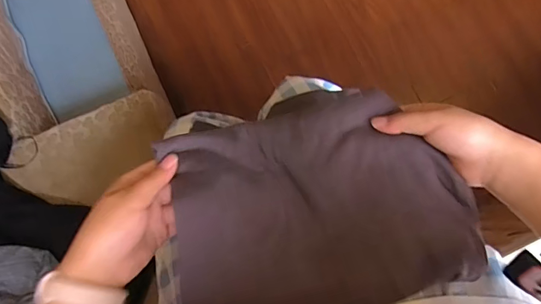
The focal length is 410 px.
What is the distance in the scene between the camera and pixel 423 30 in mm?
1016

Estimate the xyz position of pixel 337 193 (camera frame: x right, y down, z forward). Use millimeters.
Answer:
(60, 37, 370)

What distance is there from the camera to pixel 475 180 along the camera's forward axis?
13.78 inches

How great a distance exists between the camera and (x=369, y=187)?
0.368 metres

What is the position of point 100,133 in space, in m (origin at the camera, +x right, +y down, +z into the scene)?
(-0.251, -0.027, 0.611)

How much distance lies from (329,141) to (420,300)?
165 millimetres

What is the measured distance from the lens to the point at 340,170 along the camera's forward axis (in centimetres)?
37.6

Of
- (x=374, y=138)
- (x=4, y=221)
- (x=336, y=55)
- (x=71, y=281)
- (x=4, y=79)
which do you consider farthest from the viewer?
(x=336, y=55)

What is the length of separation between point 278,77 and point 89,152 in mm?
544

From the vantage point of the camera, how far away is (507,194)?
1.092 feet

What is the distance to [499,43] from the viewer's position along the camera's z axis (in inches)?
38.57

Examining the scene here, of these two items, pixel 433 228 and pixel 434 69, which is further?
pixel 434 69

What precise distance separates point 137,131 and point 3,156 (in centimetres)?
20.3

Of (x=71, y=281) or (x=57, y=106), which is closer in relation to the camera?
(x=71, y=281)

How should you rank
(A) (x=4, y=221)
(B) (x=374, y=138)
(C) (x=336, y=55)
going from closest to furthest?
(B) (x=374, y=138) < (A) (x=4, y=221) < (C) (x=336, y=55)

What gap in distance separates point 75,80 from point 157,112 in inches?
11.84

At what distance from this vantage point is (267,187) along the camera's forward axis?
35.8cm

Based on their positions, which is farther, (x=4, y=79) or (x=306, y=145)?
(x=4, y=79)

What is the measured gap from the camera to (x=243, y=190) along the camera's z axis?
1.148 feet

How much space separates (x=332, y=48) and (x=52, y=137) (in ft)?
2.148

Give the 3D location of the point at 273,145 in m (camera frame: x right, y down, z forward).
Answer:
(0.003, -0.006, 0.387)

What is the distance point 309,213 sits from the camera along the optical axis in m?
0.361

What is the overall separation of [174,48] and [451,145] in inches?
32.97
